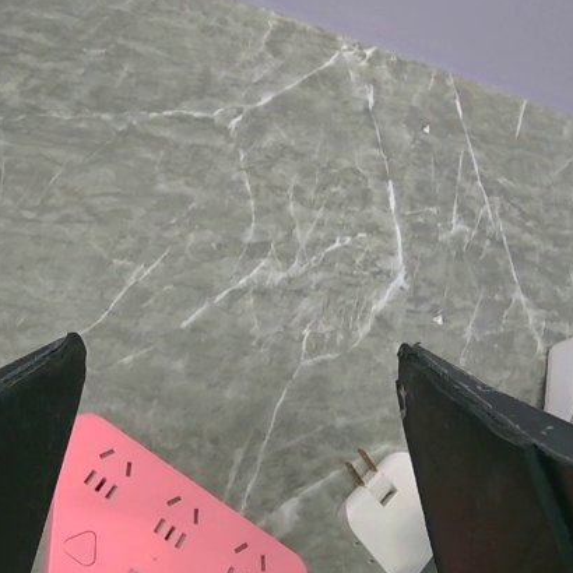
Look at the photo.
(1) Euclidean distance, fingertips → the white plug at (x=382, y=515)?
A: 228.5 cm B: 22.2 cm C: 48.3 cm D: 105.0 cm
Solution: B
(2) Left or right: where is the pink socket block at (x=146, y=547) relative to the jaws?
A: right B: left
Solution: B
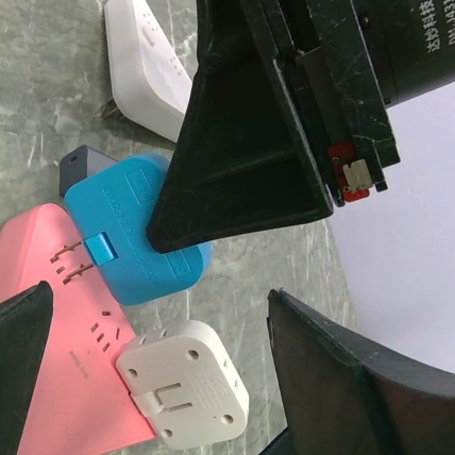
(3) Euclidean distance, fingertips → the white adapter at (x=178, y=371)?
A: 3.3 cm B: 5.0 cm C: 7.4 cm
Solution: C
(4) Left or right: where is the pink triangular socket block at (x=83, y=415) relative to the jaws?
A: right B: left
Solution: B
